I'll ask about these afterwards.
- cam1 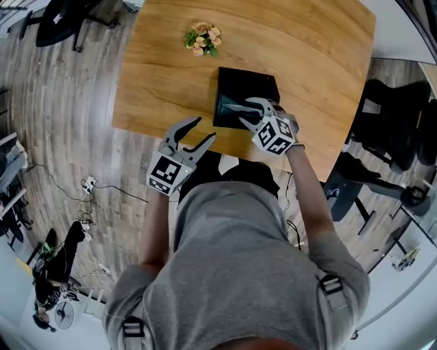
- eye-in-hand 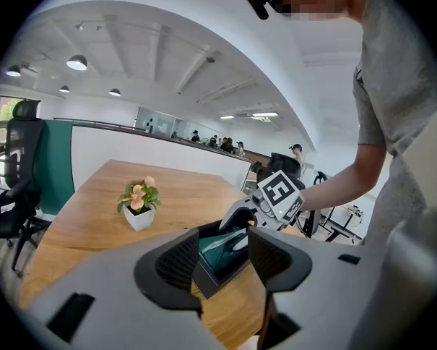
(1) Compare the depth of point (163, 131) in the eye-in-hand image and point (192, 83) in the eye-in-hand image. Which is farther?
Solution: point (163, 131) in the eye-in-hand image
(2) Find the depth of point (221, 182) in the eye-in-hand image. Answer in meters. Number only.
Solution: 0.97
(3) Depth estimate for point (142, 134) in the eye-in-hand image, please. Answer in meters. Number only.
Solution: 0.69
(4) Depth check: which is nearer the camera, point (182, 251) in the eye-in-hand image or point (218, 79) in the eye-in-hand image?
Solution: point (182, 251) in the eye-in-hand image
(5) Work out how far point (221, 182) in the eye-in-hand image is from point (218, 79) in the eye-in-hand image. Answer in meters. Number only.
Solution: 4.22
